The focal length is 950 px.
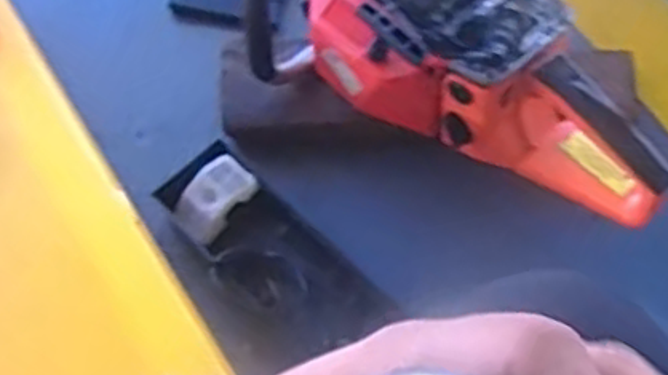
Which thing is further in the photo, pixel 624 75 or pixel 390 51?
pixel 624 75

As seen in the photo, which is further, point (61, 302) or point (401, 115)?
point (401, 115)

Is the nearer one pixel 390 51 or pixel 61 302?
pixel 61 302

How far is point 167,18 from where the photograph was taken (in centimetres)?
106.7

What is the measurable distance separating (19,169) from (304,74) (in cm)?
30.5

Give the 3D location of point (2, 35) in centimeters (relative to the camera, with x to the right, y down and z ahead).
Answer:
(-29.0, -13.3, 83.8)

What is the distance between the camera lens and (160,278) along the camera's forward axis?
2.407 feet

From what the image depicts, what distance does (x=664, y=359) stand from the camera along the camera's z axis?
50.7cm

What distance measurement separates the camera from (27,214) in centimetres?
75.0

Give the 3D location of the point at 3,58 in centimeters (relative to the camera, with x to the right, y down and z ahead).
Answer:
(-28.6, -11.2, 82.9)

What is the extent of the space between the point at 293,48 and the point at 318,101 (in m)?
0.07

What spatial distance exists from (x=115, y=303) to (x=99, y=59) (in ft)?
1.43

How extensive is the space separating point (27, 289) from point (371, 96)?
0.35 meters

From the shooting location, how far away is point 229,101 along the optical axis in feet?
3.24

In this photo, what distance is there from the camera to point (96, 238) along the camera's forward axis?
735mm

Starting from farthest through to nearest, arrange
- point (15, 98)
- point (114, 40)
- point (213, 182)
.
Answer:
point (114, 40), point (213, 182), point (15, 98)

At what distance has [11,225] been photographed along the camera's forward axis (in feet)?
2.46

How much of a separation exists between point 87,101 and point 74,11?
125 mm

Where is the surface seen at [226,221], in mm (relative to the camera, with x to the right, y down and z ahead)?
(-107, 34, 944)

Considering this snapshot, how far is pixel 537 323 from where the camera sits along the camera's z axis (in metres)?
0.20

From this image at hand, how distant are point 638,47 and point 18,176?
2.104 feet

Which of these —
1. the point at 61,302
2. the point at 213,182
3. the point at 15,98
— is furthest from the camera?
the point at 213,182

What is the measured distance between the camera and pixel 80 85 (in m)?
1.06
